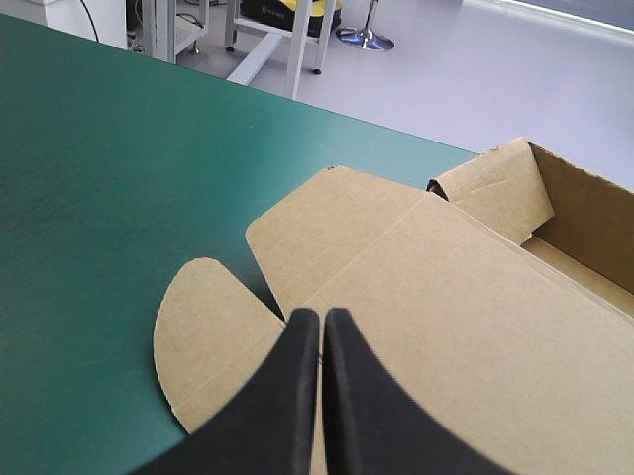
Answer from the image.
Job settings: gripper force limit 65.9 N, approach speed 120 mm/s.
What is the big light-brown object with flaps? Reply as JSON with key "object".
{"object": "cardboard box"}
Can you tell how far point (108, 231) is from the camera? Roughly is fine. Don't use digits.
forty-seven centimetres
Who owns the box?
Can't tell from the photo.
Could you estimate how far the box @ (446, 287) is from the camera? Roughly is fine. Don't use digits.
thirty-nine centimetres
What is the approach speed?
The approach speed is 120 mm/s.
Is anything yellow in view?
Yes, there is something yellow in the background near the top.
